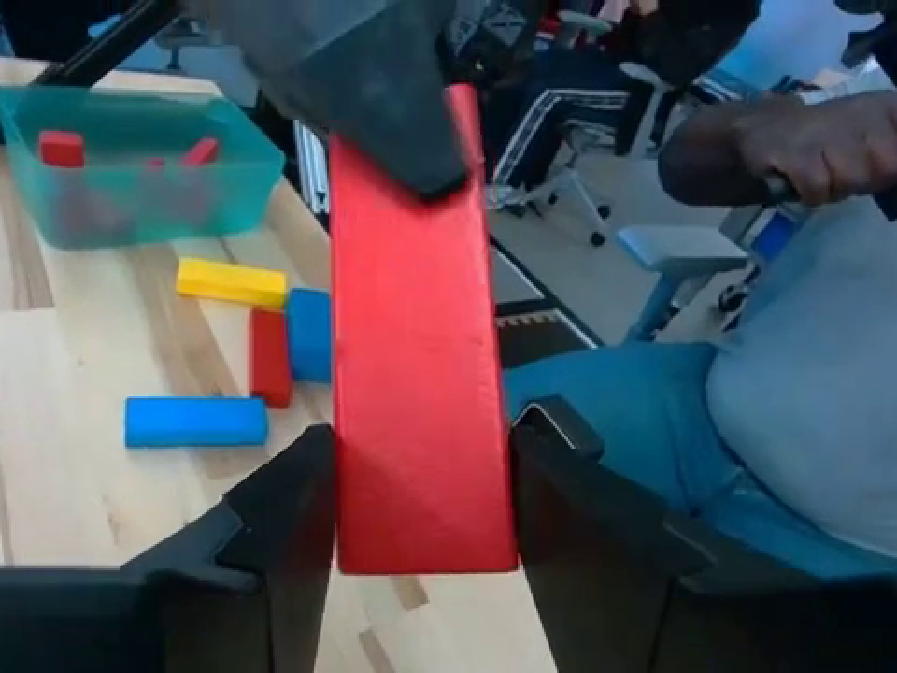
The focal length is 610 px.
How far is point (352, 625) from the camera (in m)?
0.282
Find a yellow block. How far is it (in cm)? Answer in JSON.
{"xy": [253, 286], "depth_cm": 42.7}
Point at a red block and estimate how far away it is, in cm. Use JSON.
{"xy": [419, 408], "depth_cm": 9.9}
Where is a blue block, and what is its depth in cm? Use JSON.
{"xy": [169, 421], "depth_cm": 32.0}
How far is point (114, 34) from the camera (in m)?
0.472
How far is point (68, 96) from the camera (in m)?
0.465
